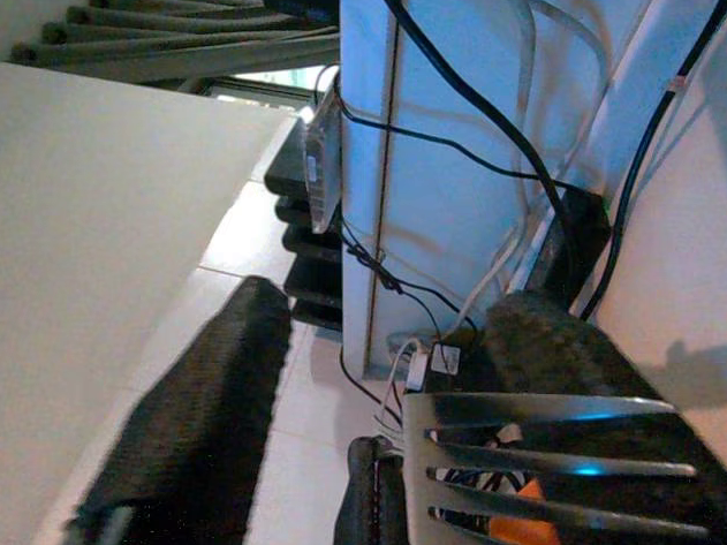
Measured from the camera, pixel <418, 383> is 60.9cm away.
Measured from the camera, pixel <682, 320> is 25.3cm away.
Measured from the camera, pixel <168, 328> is 86.9cm away.
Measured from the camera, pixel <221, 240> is 97.0cm away.
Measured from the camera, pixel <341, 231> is 50.9cm away.
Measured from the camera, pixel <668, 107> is 31.1cm away.
